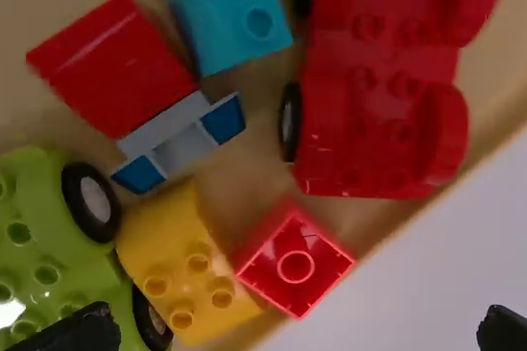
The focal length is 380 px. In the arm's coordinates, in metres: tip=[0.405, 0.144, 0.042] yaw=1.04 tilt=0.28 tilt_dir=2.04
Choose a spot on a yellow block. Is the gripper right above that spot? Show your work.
Yellow block: pixel (168, 252)
Spot straight below the gripper: (278, 257)
Error right in the image ≈ -0.038 m
Error up in the image ≈ 0.004 m
Image right, in the arm's axes = (cos(yaw), sin(yaw)) = (cos(1.04), sin(1.04)) = (0.506, 0.862)
Image up, in the arm's axes = (-sin(yaw), cos(yaw)) = (-0.862, 0.506)
Move = error right × image right + error up × image up = -0.038 × (0.506, 0.862) + 0.004 × (-0.862, 0.506) = (-0.023, -0.031) m
Goal = tip + move = (0.405, 0.144) + (-0.023, -0.031) = (0.382, 0.113) m
Distance to move = √((-0.023)² + (-0.031)²) = 0.039 m
Lined up (within 0.02 m)? 0.039 ≥ 0.02, so no
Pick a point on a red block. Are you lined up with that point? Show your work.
Red block: pixel (110, 65)
Spot straight below the gripper: (278, 257)
Error right in the image ≈ -0.048 m
Error up in the image ≈ 0.067 m
Image right, in the arm's axes = (cos(yaw), sin(yaw)) = (cos(1.04), sin(1.04)) = (0.506, 0.862)
Image up, in the arm's axes = (-sin(yaw), cos(yaw)) = (-0.862, 0.506)
Move = error right × image right + error up × image up = -0.048 × (0.506, 0.862) + 0.067 × (-0.862, 0.506) = (-0.082, -0.007) m
Goal = tip + move = (0.405, 0.144) + (-0.082, -0.007) = (0.323, 0.137) m
Distance to move = √((-0.082)² + (-0.007)²) = 0.082 m
Lined up (within 0.02 m)? 0.082 ≥ 0.02, so no
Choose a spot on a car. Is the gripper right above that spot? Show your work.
Car: pixel (373, 119)
Spot straight below the gripper: (278, 257)
Error right in the image ≈ 0.032 m
Error up in the image ≈ 0.050 m
Image right, in the arm's axes = (cos(yaw), sin(yaw)) = (cos(1.04), sin(1.04)) = (0.506, 0.862)
Image up, in the arm's axes = (-sin(yaw), cos(yaw)) = (-0.862, 0.506)
Move = error right × image right + error up × image up = 0.032 × (0.506, 0.862) + 0.050 × (-0.862, 0.506) = (-0.027, 0.053) m
Goal = tip + move = (0.405, 0.144) + (-0.027, 0.053) = (0.378, 0.197) m
Distance to move = √((-0.027)² + 0.053²) = 0.059 m
Lined up (within 0.02 m)? 0.059 ≥ 0.02, so no
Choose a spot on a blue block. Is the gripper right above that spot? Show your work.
Blue block: pixel (224, 3)
Spot straight below the gripper: (278, 257)
Error right in the image ≈ -0.015 m
Error up in the image ≈ 0.083 m
Image right, in the arm's axes = (cos(yaw), sin(yaw)) = (cos(1.04), sin(1.04)) = (0.506, 0.862)
Image up, in the arm's axes = (-sin(yaw), cos(yaw)) = (-0.862, 0.506)
Move = error right × image right + error up × image up = -0.015 × (0.506, 0.862) + 0.083 × (-0.862, 0.506) = (-0.079, 0.029) m
Goal = tip + move = (0.405, 0.144) + (-0.079, 0.029) = (0.326, 0.173) m
Distance to move = √((-0.079)² + 0.029²) = 0.084 m
Lined up (within 0.02 m)? 0.084 ≥ 0.02, so no
